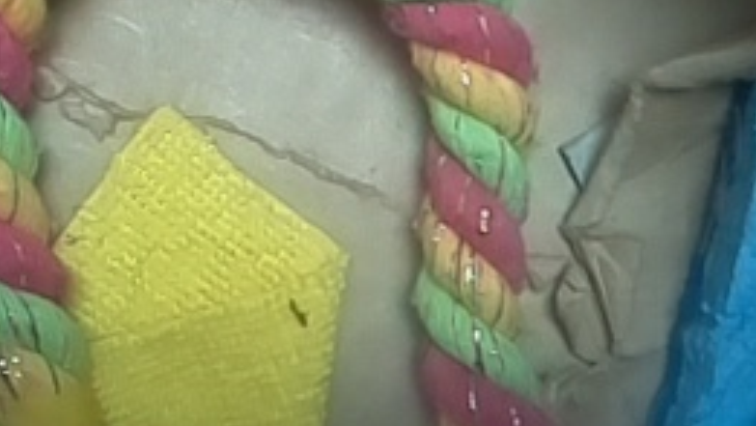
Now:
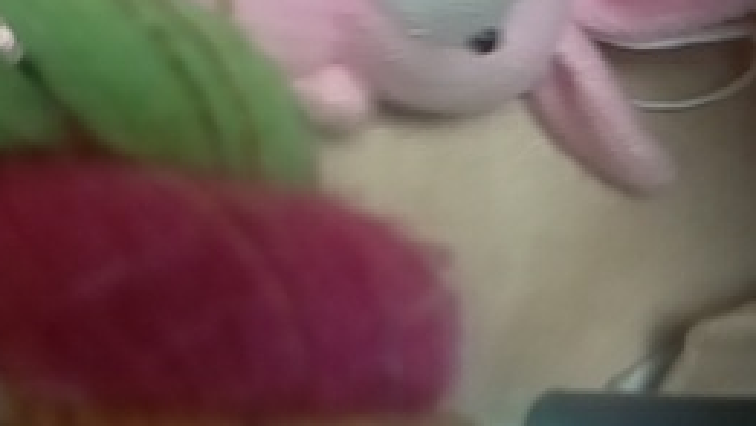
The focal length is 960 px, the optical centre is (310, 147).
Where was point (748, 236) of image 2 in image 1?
[696, 2]
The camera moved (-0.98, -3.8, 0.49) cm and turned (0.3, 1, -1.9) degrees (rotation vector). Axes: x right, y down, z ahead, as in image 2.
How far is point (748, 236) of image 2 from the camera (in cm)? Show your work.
Match in image 1: (696, 2)
Lens distortion: too large to triangulate
Depth: about 16.4 cm
